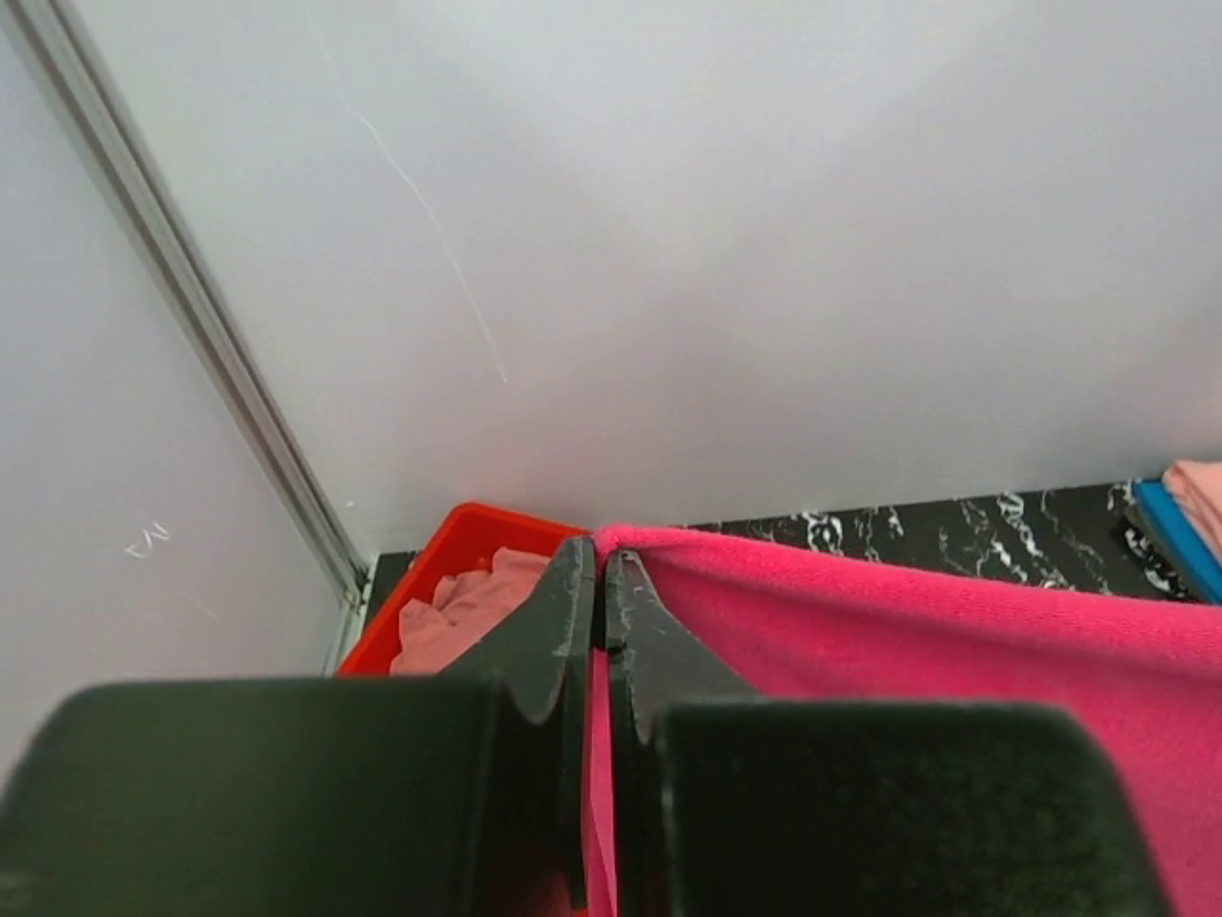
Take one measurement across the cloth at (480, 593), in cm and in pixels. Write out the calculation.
Actual span ≈ 17.3 cm
Opposite edges: (395, 657), (533, 554)
Span in pixels = √((533 − 395)² + (657 − 554)²) = 172 px
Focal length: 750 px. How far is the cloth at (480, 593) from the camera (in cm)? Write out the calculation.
Distance from the camera = focal length × actual span / span in pixels = 750 × 17.3 / 172 = 75.4 cm
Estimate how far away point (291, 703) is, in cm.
3.4
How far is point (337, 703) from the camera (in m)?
0.03
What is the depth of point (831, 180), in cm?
57.8
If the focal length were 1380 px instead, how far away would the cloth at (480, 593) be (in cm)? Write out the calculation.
Distance from the camera = focal length × actual span / span in pixels = 1380 × 17.3 / 172 = 138.8 cm
